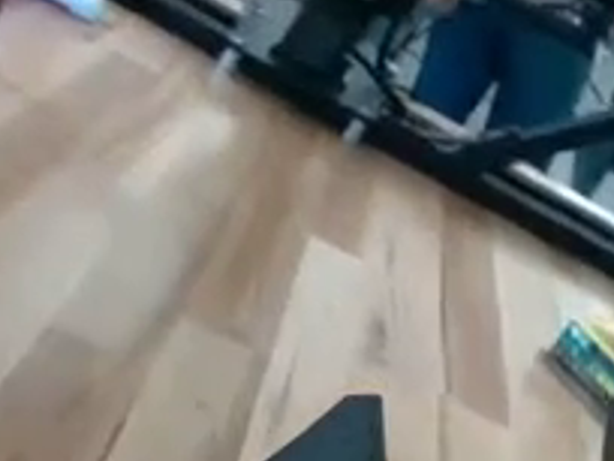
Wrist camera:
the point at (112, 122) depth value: 23.1 inches
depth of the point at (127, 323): 16.7 inches
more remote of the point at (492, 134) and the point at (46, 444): The point at (492, 134)
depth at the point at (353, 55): 30.2 inches
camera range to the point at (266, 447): 15.6 inches
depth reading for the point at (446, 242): 27.1 inches
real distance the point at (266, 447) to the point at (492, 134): 17.5 inches
